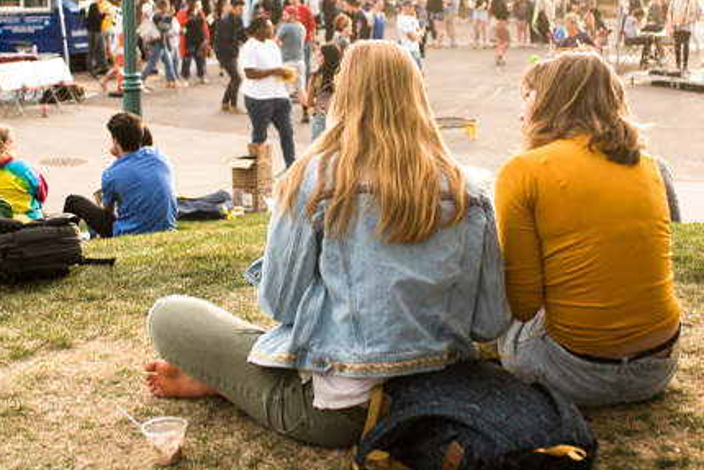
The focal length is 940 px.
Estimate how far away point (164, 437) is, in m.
3.227
